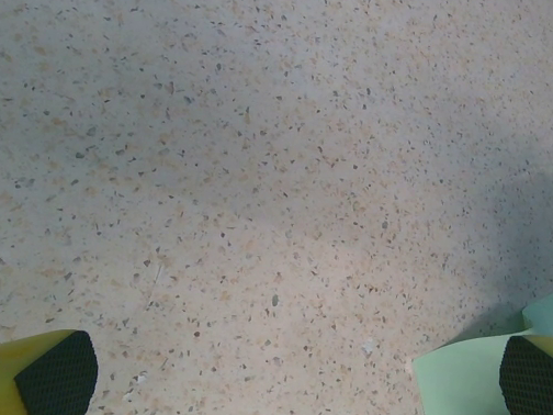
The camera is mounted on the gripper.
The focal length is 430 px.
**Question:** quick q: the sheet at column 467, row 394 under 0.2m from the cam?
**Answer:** no

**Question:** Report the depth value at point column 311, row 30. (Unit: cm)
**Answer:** ~24.9cm

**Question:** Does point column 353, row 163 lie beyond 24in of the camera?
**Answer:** no

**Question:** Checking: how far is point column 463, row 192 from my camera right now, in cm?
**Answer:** ~29.4cm

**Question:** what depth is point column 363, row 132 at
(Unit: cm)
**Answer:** ~25.7cm

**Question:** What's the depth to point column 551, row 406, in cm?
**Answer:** ~7.5cm

